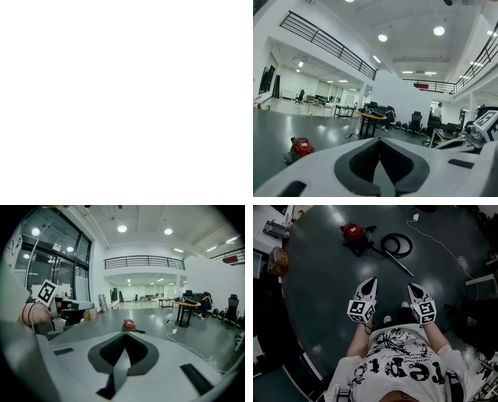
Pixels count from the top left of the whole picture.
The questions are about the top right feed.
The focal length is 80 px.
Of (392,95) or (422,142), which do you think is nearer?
(422,142)

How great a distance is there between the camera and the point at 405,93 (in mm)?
4529

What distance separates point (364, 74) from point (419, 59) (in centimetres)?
530.6

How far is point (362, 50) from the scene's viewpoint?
487.3cm

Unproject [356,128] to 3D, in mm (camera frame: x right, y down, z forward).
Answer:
(-743, 1169, 2946)

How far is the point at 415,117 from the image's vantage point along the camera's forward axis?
356.3 cm

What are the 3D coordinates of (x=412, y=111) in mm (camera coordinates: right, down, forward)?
(2096, 730, 4098)

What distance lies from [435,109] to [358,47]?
5.750 metres

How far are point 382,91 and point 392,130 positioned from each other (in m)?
2.684

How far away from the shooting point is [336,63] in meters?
3.391

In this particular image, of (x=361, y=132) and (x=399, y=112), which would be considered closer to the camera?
(x=361, y=132)

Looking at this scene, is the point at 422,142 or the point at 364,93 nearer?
the point at 422,142

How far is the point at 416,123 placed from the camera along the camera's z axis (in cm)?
345.4

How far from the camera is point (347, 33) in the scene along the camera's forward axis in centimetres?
359.1

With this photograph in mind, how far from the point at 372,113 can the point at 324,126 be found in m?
1.677

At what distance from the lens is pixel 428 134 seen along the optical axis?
231.3 centimetres

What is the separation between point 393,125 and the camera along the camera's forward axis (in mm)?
4422

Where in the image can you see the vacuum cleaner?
(300, 147)
